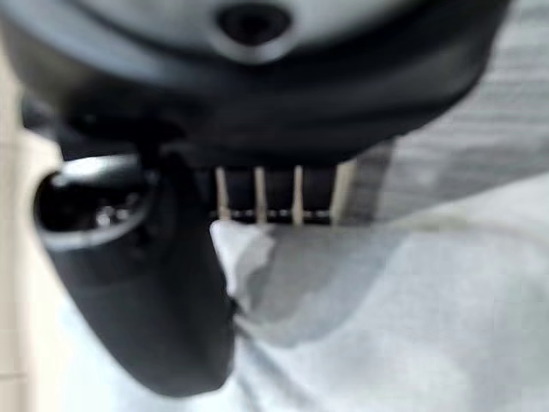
Depth of pixel column 316, row 229 from the viewer in mm? Number only.
=> 110
Depth of pixel column 207, row 250 from the viewer in mm? Number only.
=> 62
Depth of pixel column 290, row 354 from the viewer in mm? Number only.
=> 92
Depth of pixel column 410, row 316 from the viewer in mm? Number only.
=> 88
Depth of pixel column 437, row 272 from the viewer in mm? Number only.
=> 90
Depth of pixel column 490, row 369 from the viewer in mm? Number only.
=> 84
How far is pixel column 141, row 378 from where the picture was taken in mm? Number only.
=> 67
